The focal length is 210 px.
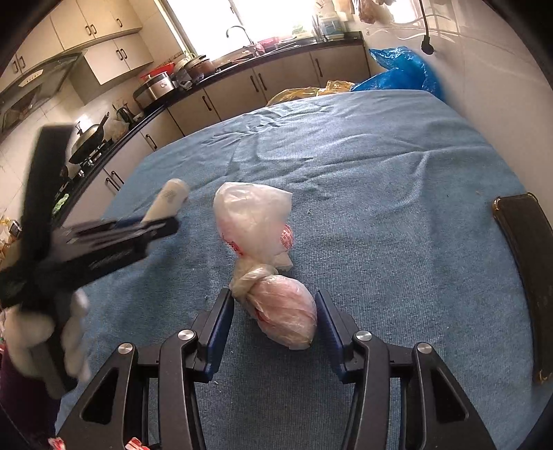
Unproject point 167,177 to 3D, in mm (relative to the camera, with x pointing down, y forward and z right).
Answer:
(-104, 321, -180)

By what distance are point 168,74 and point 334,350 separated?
6.458ft

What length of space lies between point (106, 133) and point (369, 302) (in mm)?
1781

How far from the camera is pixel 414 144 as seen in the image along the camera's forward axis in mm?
176

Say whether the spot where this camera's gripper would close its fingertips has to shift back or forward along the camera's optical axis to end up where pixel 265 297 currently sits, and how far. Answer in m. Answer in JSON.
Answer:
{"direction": "back", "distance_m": 0.031}

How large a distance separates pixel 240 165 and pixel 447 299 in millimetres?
249

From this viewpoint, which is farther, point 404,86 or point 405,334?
point 404,86

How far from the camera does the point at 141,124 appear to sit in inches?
40.77

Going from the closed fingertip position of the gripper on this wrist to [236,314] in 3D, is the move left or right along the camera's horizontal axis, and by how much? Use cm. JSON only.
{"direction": "left", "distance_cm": 2.5}

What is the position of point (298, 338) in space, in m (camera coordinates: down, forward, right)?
(0.045, 0.088, 0.012)

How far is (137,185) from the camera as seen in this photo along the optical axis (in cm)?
36.8

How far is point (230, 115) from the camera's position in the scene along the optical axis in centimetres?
128.2

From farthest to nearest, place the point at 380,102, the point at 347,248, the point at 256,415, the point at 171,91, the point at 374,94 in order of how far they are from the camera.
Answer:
the point at 171,91 → the point at 374,94 → the point at 380,102 → the point at 347,248 → the point at 256,415

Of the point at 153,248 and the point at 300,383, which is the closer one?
the point at 300,383

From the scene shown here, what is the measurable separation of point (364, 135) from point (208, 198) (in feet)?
0.646

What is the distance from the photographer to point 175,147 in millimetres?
413

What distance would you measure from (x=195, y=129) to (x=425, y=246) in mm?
1672

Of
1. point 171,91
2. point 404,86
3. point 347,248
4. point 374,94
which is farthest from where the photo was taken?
point 171,91

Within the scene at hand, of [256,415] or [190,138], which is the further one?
[190,138]

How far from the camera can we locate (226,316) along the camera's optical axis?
3.71 inches

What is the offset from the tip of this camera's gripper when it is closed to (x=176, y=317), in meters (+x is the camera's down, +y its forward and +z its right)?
(0.026, 0.020, -0.078)

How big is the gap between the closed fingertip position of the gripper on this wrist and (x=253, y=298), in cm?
3.0

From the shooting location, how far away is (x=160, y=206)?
0.612 feet

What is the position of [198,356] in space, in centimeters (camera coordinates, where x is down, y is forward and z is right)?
(4.3, 6.6, -2.7)

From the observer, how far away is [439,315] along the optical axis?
0.089m

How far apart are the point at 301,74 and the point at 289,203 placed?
131.7 centimetres

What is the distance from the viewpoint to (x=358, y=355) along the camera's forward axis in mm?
66
